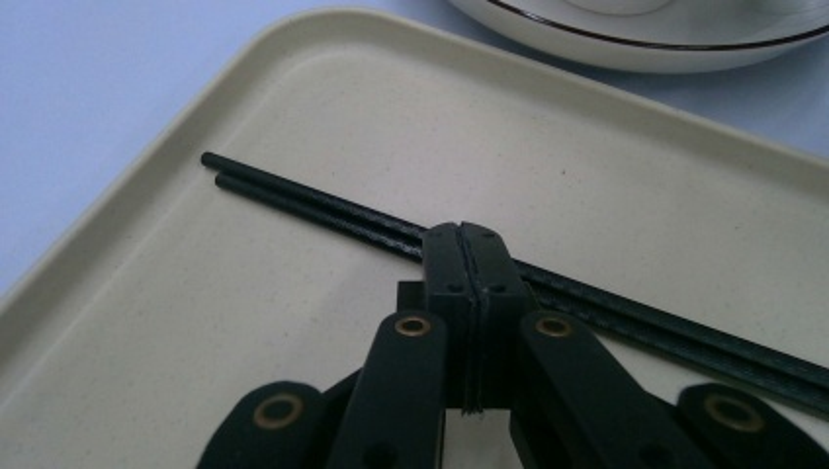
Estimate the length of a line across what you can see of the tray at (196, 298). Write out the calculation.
Physical size ≈ 20.2 cm
Edges: (29, 274), (796, 152)
Size in the image = √((796 − 29)² + (274 − 152)²) = 777 px
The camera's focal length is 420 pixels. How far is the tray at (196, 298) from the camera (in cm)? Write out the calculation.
Depth = focal length × physical size ÷ size in the image = 420 × 20.2 ÷ 777 = 10.9 cm
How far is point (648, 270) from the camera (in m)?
0.113
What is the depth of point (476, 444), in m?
0.088
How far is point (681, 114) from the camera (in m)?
0.122
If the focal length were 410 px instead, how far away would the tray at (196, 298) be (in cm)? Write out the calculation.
Depth = focal length × physical size ÷ size in the image = 410 × 20.2 ÷ 777 = 10.7 cm
